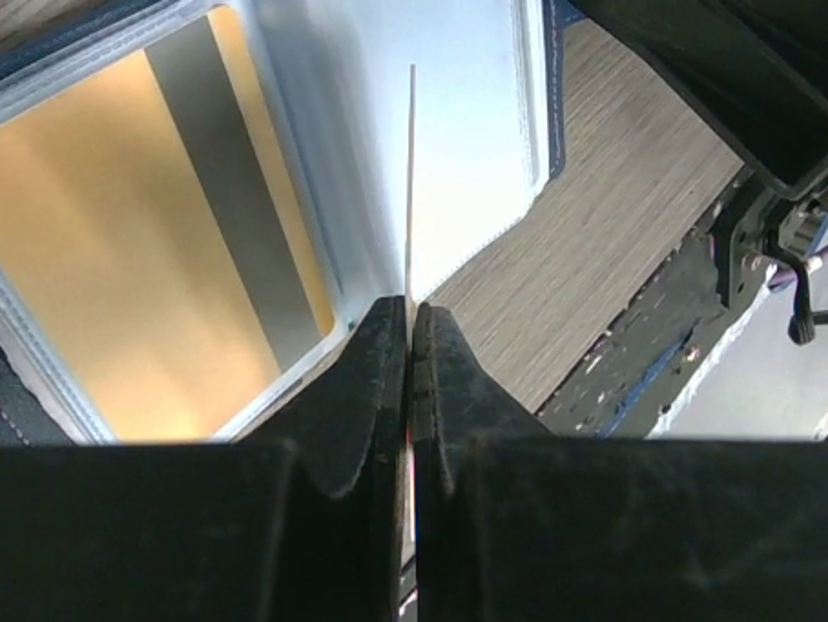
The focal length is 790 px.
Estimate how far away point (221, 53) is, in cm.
13.9
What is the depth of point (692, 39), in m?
0.194
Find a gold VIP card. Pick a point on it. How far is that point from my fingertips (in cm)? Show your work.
Where the fingertips would meet: pixel (402, 313), depth ≈ 14.9 cm
Gold VIP card: pixel (121, 194), depth ≈ 13.3 cm
Ahead = object depth - fingertip depth = 13.3 - 14.9 = -1.6 cm
Right of the fingertips ≈ -4.7 cm
Down from the fingertips ≈ -2.2 cm
Total distance = √(ahead² + right² + down²) = √((-1.6)² + (-4.7)² + (-2.2)²) = 5.4 cm
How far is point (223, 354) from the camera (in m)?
0.164
